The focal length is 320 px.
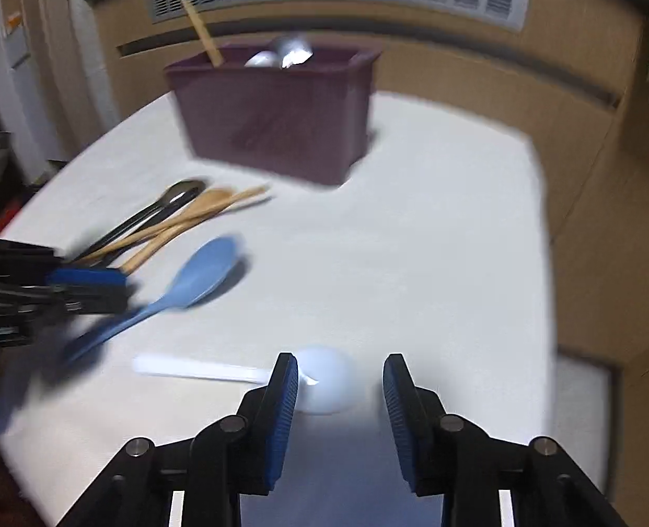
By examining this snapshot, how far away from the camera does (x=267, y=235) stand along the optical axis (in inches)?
8.88

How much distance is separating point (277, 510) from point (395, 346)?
0.346 ft

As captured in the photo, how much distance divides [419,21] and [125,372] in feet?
1.489

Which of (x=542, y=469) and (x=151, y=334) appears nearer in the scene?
(x=542, y=469)

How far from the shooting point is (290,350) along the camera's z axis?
0.551ft

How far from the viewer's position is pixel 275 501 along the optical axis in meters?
0.116

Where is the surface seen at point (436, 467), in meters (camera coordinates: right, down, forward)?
(0.027, 0.049, 0.063)

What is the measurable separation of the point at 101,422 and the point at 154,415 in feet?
0.131

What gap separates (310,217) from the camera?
23.6cm

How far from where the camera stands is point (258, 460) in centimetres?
6.7

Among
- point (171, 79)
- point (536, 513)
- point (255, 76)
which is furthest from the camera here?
point (171, 79)

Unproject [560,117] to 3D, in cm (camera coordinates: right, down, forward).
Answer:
(29.6, -19.2, 29.6)

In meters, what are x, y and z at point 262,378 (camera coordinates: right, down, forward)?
(-0.033, 0.059, 0.157)

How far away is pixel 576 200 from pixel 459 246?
1.043ft

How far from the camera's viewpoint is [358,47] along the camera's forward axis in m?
0.223

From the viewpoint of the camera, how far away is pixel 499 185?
0.266m

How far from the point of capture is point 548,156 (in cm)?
34.0

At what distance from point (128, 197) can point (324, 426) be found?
0.274 metres

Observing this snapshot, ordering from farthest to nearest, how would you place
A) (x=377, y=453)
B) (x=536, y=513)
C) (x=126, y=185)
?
(x=126, y=185)
(x=377, y=453)
(x=536, y=513)

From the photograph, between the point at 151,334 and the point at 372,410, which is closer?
the point at 372,410

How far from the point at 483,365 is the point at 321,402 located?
9.1 cm

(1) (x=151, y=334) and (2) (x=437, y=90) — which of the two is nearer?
(1) (x=151, y=334)

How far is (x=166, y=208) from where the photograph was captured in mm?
252
